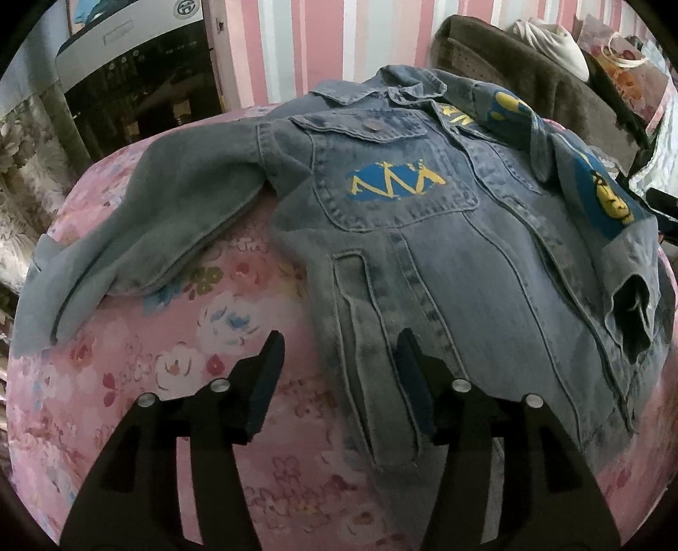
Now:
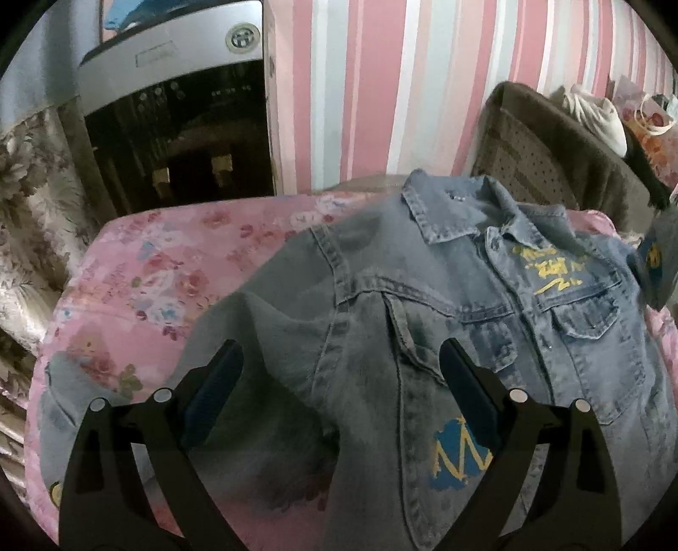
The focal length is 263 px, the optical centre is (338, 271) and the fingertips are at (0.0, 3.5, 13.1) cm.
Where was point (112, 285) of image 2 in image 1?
[88, 198]
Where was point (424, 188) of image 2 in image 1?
[330, 82]
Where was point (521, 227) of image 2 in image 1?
[420, 88]
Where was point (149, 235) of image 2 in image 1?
[119, 161]
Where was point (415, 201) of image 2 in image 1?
[324, 89]
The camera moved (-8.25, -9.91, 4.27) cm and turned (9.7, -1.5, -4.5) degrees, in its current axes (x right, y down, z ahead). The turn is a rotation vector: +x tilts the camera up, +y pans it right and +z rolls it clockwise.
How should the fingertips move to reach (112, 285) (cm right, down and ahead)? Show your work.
In image 1: (88, 198)
Lens distortion: too large to triangulate
Depth by eye ≈ 20.0 cm
Right of the camera ≈ -23.8 cm
Down from the camera ≈ 1.4 cm
Offset = (right, down, depth) - fingertips = (-23.8, 1.4, 20.0) - (0.0, 3.5, 13.1) = (-23.8, -2.1, 6.9) cm
Between the fingers? no
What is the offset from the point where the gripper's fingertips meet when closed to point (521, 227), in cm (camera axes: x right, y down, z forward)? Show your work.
In image 1: (420, 88)
Lens distortion: too large to triangulate
Depth by eye ≈ 24.3 cm
Right of the camera ≈ 20.8 cm
Down from the camera ≈ -5.1 cm
Offset = (right, down, depth) - fingertips = (20.8, -5.1, 24.3) - (0.0, 3.5, 13.1) = (20.8, -8.6, 11.2) cm
Between the fingers? no
